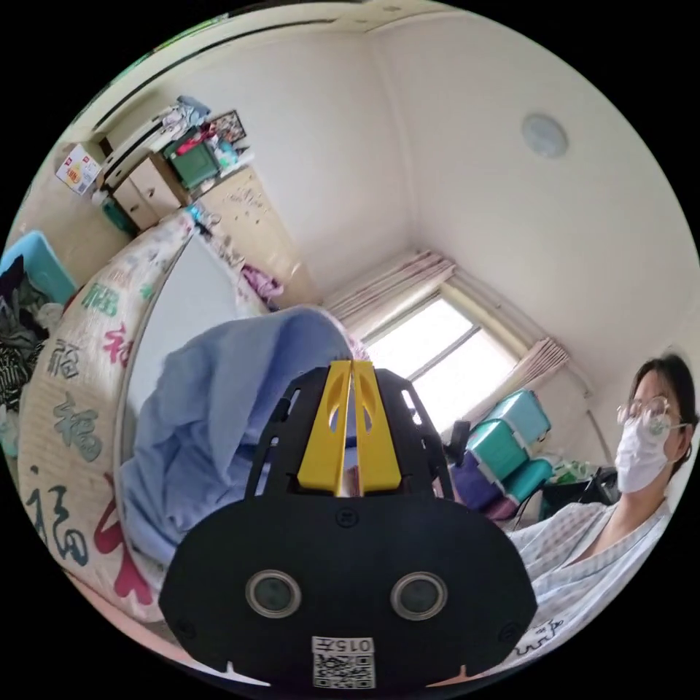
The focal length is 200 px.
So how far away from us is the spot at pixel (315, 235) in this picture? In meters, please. Roughly 1.913 m from the viewpoint.
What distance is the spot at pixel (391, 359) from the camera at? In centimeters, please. I'd estimate 229.1 cm.
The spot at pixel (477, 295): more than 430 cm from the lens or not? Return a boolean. false
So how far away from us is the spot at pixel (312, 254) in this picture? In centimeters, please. Estimated at 206.0 cm.
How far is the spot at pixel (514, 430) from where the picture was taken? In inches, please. The camera is 40.0 in from the spot at pixel (514, 430).
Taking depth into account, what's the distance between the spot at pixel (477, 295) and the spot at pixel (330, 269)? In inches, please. Straight line: 72.5 in.
